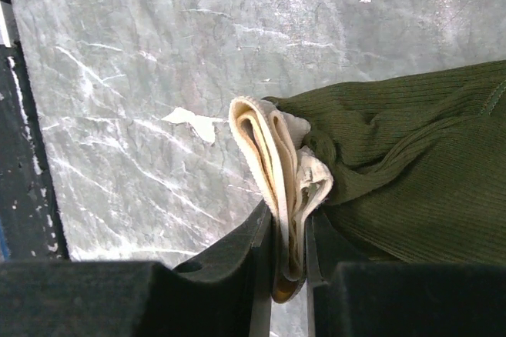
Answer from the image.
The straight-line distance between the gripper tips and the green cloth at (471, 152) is 0.076 m.
